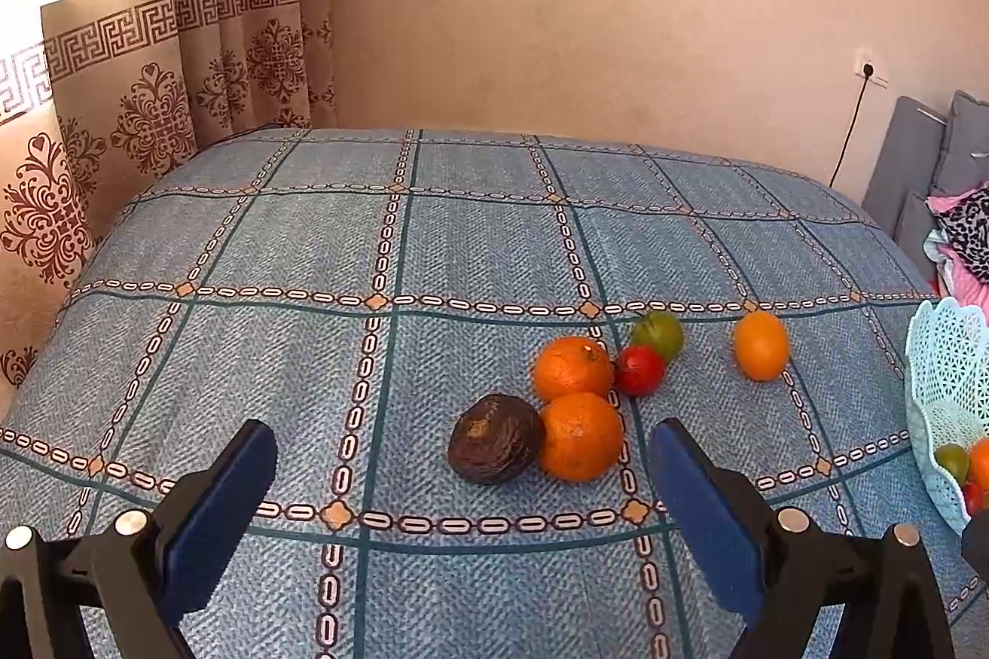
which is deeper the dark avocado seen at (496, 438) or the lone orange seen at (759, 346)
lone orange
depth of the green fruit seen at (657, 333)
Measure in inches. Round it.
9
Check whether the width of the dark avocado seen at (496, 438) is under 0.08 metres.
yep
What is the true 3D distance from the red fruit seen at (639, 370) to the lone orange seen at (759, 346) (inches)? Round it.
3
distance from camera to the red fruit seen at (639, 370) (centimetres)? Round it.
22
